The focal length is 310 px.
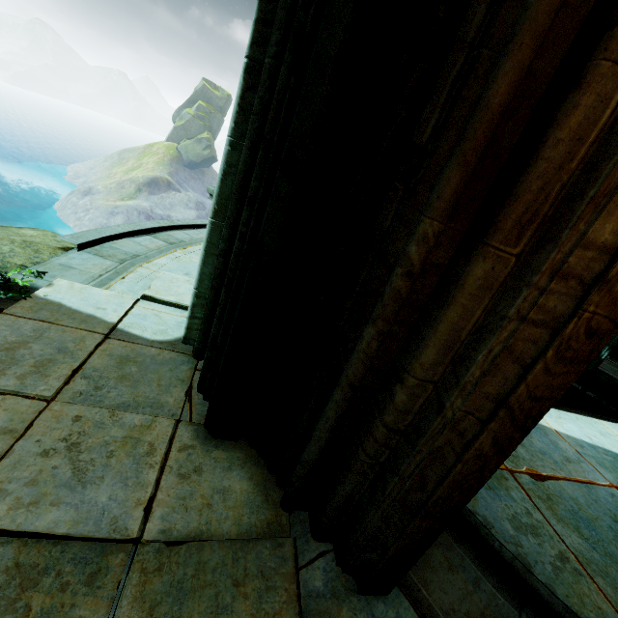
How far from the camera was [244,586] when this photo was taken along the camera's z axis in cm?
143

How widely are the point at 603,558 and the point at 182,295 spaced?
185 inches

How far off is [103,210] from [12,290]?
1906 inches

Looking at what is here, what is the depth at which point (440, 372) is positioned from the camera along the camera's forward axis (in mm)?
1353

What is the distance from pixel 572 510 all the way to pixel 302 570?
9.60 ft

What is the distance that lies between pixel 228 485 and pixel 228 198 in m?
2.08

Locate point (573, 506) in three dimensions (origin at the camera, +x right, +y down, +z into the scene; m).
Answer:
(2.59, 1.94, 3.03)

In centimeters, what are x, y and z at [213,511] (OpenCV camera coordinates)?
(-54, 115, 176)

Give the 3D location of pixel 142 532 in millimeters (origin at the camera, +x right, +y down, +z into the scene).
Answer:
(-846, 1136, 1570)

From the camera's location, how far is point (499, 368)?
1175 millimetres

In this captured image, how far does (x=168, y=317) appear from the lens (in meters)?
3.35

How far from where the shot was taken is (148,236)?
5.25 m

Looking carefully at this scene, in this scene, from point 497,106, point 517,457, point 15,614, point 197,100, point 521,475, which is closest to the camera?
point 497,106

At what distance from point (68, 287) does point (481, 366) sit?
3.69 metres

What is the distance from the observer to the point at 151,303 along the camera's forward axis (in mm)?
3459

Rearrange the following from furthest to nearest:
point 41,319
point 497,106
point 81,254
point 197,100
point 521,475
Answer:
point 197,100
point 81,254
point 521,475
point 41,319
point 497,106

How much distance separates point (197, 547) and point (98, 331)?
2.02 metres

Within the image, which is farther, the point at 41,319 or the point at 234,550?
the point at 41,319

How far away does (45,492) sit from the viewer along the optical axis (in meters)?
1.56

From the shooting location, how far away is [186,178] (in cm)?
6147

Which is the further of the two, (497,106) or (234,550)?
(234,550)

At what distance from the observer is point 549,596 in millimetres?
1974

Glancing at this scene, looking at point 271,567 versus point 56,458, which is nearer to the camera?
point 271,567
